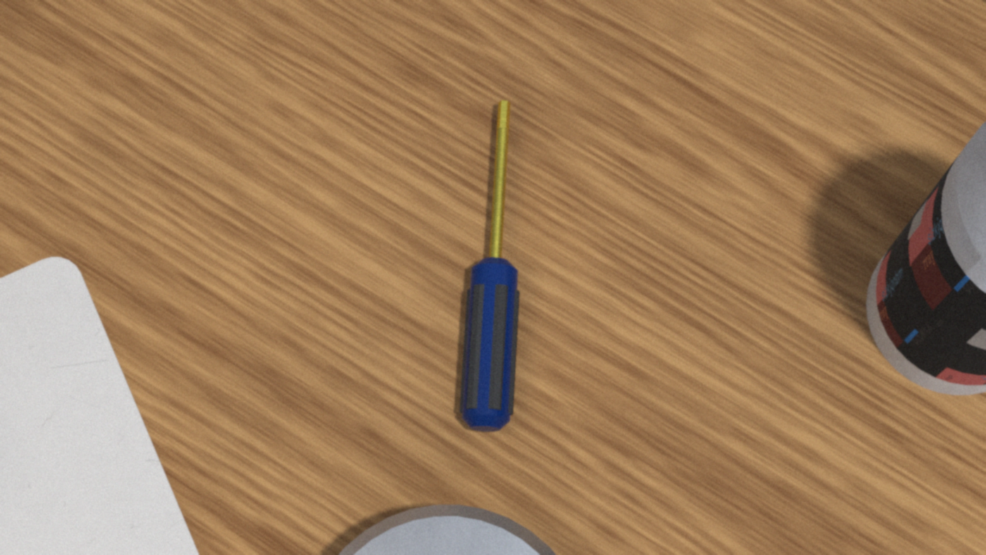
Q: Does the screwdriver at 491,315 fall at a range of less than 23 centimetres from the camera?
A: No
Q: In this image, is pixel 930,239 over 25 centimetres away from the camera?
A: Yes
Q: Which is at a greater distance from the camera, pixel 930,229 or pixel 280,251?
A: That would be pixel 280,251.
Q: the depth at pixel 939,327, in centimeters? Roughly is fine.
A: Estimated at 46 centimetres.
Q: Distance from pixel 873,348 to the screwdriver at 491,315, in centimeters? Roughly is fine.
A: Straight line: 12 centimetres.
